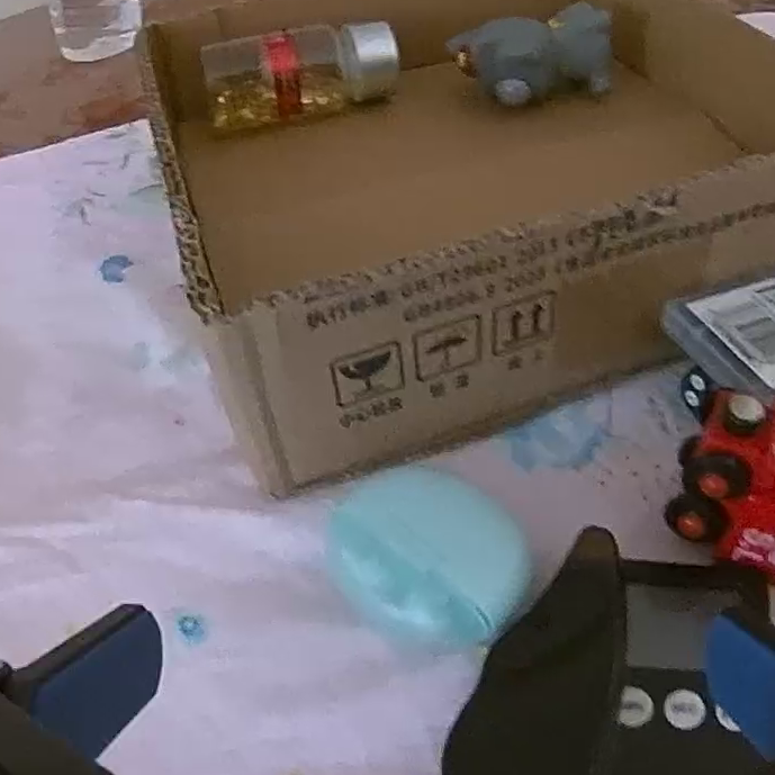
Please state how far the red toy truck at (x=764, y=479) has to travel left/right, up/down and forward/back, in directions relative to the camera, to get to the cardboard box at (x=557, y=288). Left 50 mm, up 53 mm and forward 31 mm
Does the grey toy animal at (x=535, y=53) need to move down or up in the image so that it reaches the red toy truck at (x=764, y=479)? Down
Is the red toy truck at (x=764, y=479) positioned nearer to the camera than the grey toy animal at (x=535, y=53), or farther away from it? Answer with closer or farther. Closer
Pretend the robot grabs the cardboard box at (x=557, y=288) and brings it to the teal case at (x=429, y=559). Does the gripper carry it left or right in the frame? Left
